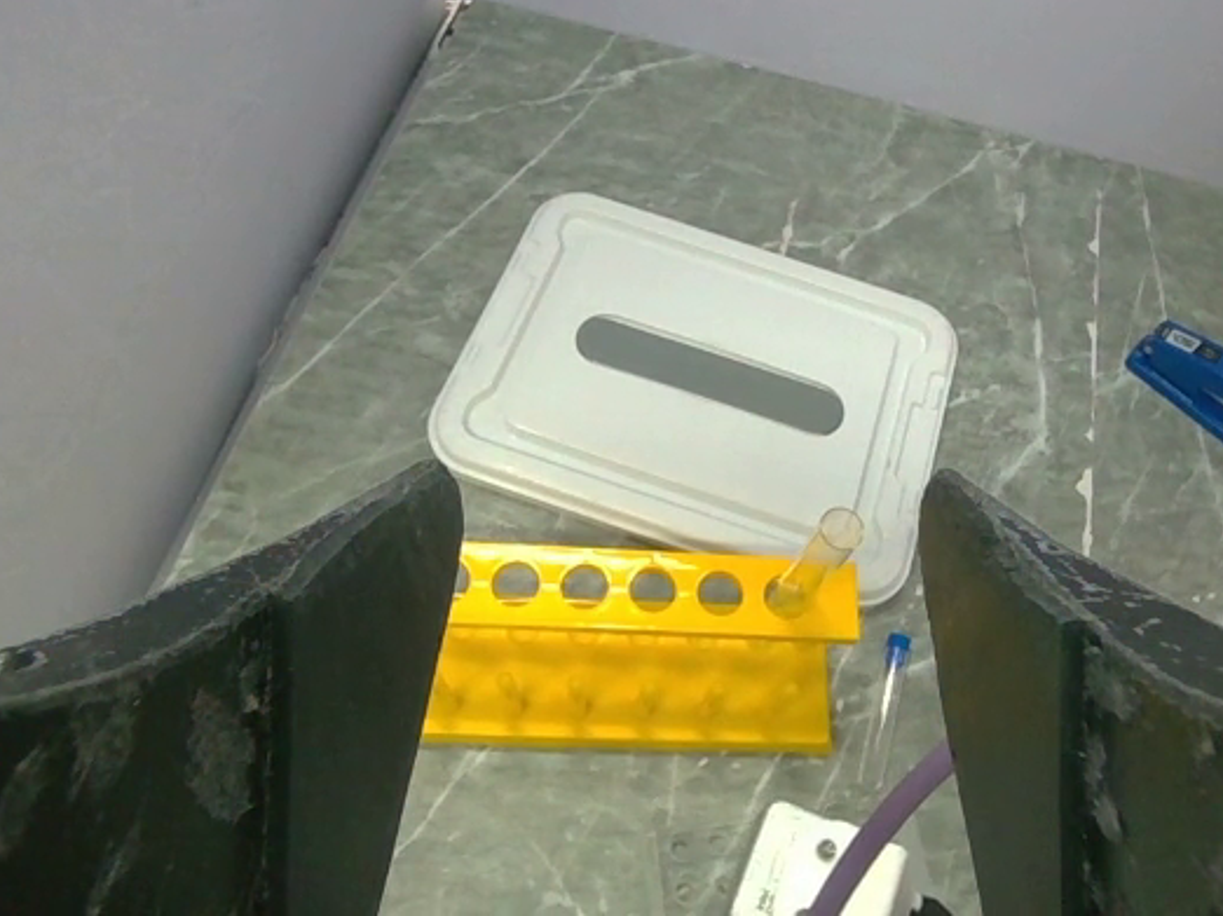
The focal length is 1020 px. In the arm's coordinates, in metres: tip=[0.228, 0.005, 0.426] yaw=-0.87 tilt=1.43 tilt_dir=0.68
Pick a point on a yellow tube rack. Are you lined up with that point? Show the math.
Yellow tube rack: at (598, 659)
Where the gripper would land if it went straight down: (598, 824)
Offset right in the picture ≈ -0.007 m
Offset up in the picture ≈ 0.077 m
Picture right, in the arm's axes = (cos(yaw), sin(yaw)) = (cos(-0.87), sin(-0.87)) = (0.645, -0.764)
Picture up, in the arm's axes = (-sin(yaw), cos(yaw)) = (0.764, 0.645)
Move = offset right × picture right + offset up × picture up = -0.007 × (0.645, -0.764) + 0.077 × (0.764, 0.645) = (0.054, 0.055) m
Goal = tip + move = (0.228, 0.005) + (0.054, 0.055) = (0.282, 0.060) m
Length of the move = √(0.054² + 0.055²) = 0.077 m
Lined up (within 0.02 m)? 0.077 ≥ 0.02, so no
